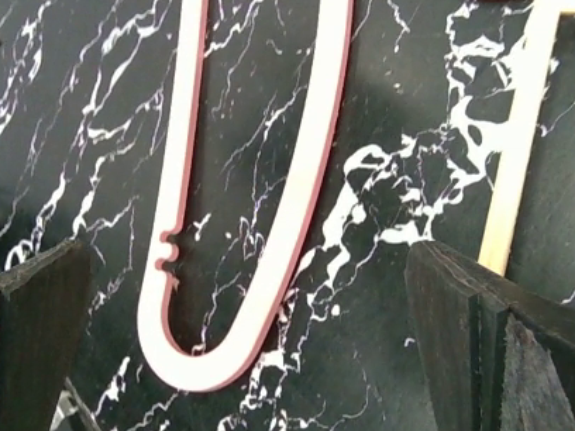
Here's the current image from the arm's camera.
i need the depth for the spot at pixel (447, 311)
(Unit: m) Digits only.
0.121
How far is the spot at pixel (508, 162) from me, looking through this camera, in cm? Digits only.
19.3
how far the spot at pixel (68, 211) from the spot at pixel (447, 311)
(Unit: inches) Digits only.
11.9
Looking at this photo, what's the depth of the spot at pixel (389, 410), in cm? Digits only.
22.6
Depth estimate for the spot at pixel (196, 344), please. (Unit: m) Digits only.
0.286
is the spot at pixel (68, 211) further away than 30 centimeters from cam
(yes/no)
Yes
